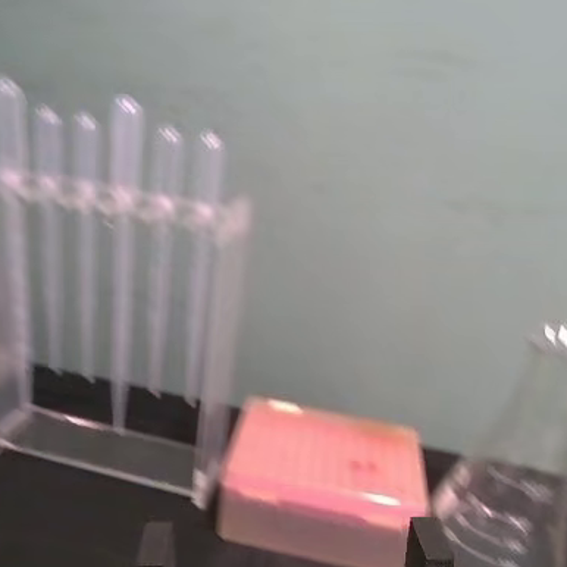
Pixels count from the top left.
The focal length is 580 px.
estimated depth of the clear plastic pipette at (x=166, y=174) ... 305 mm
